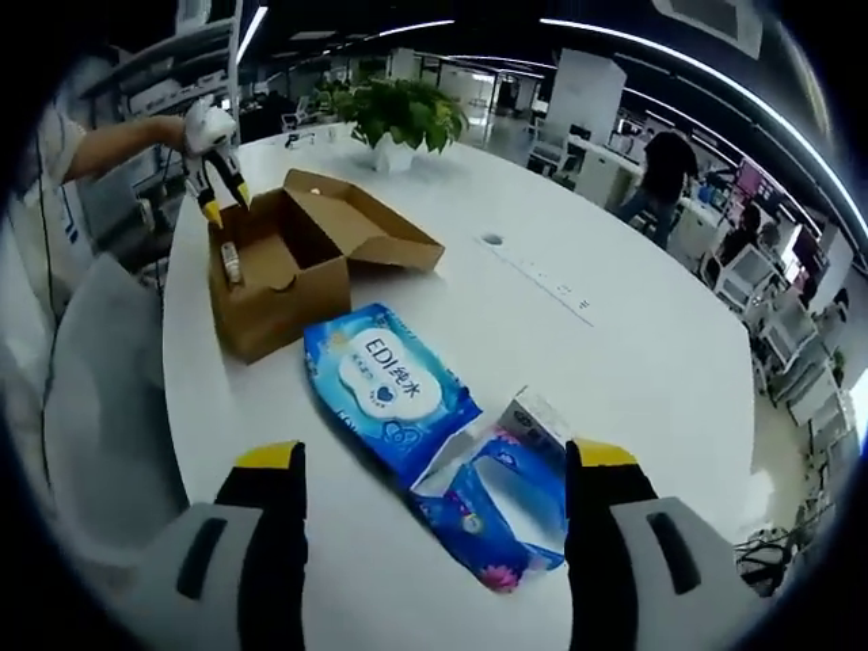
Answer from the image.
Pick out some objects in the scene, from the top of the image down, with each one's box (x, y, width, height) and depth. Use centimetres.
green potted plant: [332, 80, 136, 92], 59.8 cm
white office chair: [281, 95, 31, 38], 386.8 cm
white office chair: [528, 122, 40, 54], 265.3 cm
brown cardboard box: [209, 170, 234, 193], 43.7 cm
small white bottle: [221, 241, 22, 44], 37.6 cm
blue wet wipes pack: [304, 304, 176, 184], 26.4 cm
blue tissue pack: [304, 304, 263, 289], 17.5 cm
small white box: [498, 387, 77, 84], 22.6 cm
blue wet wipes pack: [411, 429, 156, 164], 17.0 cm

